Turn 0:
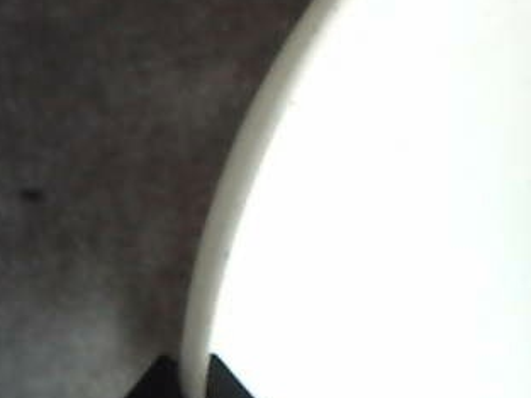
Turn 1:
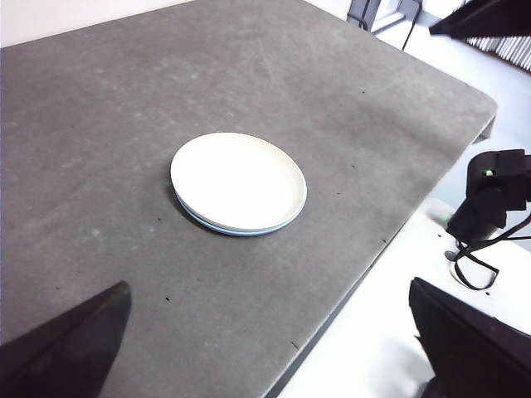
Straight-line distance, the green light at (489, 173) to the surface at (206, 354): 43.1 centimeters.
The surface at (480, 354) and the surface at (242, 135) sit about 57.1 centimeters from each other.
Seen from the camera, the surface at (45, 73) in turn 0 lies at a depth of 11.8 centimeters.
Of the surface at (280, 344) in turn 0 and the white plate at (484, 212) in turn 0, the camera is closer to the surface at (280, 344) in turn 0.
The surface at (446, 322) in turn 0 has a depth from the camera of 16.7 centimeters.
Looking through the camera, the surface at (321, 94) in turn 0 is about 12.5 centimeters away.
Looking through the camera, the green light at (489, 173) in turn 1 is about 51.3 centimeters away.
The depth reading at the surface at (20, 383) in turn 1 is 7.6 centimeters.
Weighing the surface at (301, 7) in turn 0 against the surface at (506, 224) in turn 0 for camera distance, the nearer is the surface at (301, 7) in turn 0.
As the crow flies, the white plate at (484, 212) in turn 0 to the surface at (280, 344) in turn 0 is 5.2 centimeters.
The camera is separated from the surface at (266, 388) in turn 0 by 13.9 centimeters.
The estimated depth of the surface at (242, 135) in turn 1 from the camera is 63.1 centimeters.
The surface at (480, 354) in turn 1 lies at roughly 8.6 centimeters from the camera.
